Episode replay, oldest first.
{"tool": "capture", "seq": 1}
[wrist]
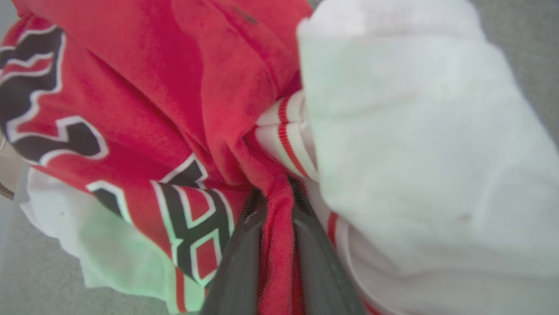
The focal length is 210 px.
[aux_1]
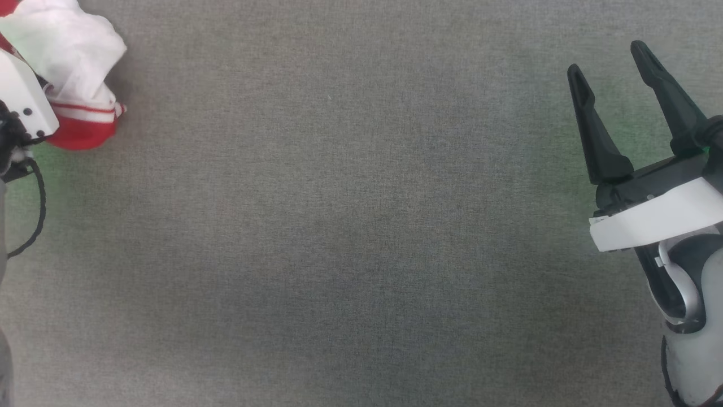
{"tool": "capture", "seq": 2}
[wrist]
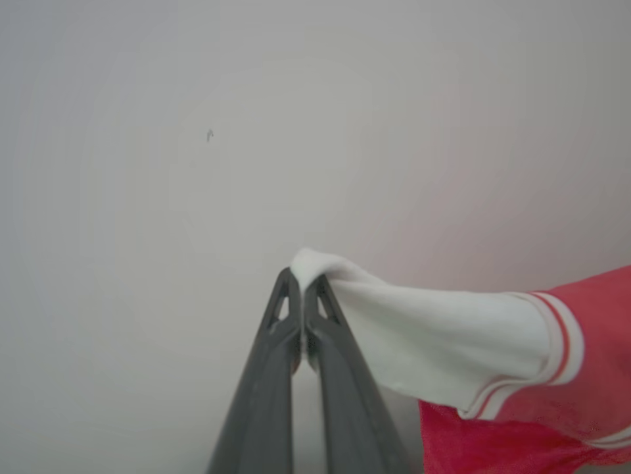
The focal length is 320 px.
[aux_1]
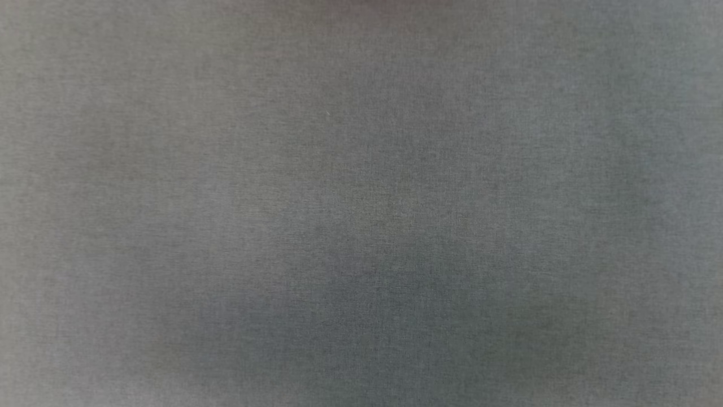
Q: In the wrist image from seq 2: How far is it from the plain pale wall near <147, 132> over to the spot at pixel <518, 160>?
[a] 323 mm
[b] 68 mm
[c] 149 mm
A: a
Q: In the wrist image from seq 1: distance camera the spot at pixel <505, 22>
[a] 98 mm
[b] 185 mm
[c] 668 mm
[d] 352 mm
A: a
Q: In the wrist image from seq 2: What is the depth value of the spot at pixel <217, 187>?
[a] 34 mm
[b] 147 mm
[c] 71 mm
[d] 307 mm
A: d
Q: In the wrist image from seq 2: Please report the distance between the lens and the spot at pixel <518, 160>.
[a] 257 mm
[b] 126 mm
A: a
